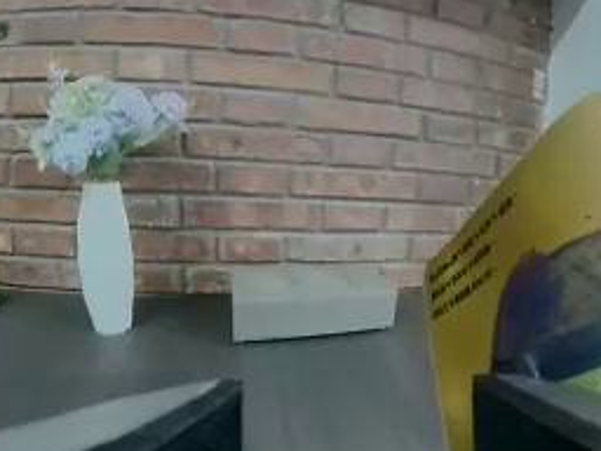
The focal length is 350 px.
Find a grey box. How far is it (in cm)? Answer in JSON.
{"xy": [315, 306], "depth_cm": 48.9}
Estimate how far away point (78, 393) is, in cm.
31.2
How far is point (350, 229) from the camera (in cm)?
64.9
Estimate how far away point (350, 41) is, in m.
0.584
